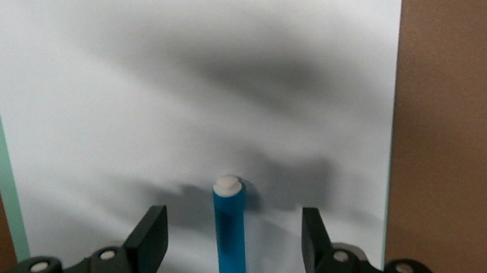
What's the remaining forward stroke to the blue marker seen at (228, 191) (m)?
0.011 m

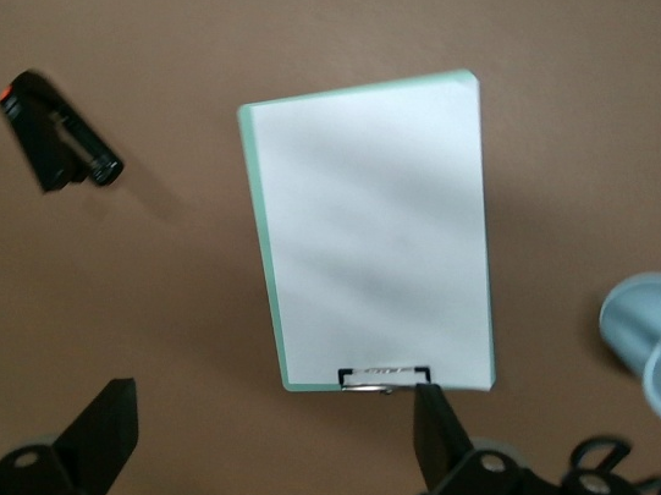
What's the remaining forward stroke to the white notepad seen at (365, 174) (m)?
0.300 m

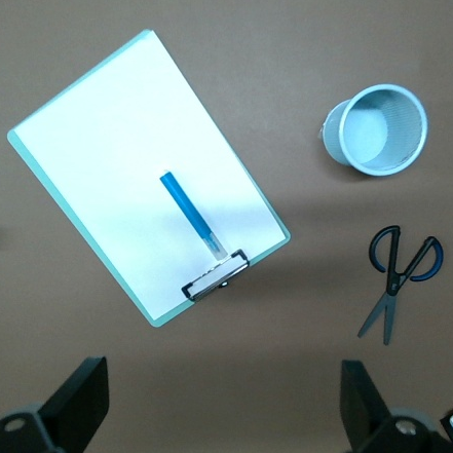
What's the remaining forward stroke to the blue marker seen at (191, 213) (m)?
0.338 m

